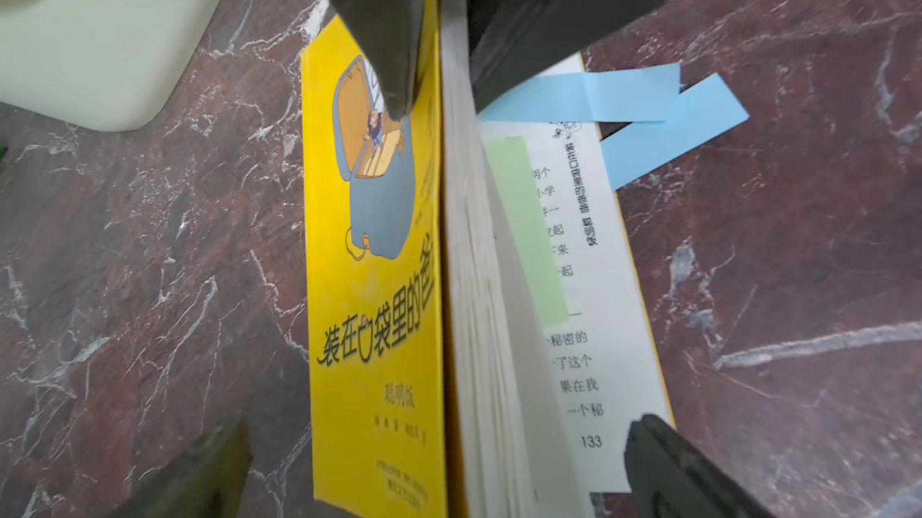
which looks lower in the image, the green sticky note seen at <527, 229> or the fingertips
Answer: the fingertips
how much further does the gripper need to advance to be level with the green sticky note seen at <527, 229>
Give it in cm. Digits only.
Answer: 8.4
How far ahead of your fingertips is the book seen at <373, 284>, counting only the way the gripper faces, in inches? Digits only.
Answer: 2.6
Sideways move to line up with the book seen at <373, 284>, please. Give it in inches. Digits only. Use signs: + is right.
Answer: -1.0
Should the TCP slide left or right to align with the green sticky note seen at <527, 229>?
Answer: right
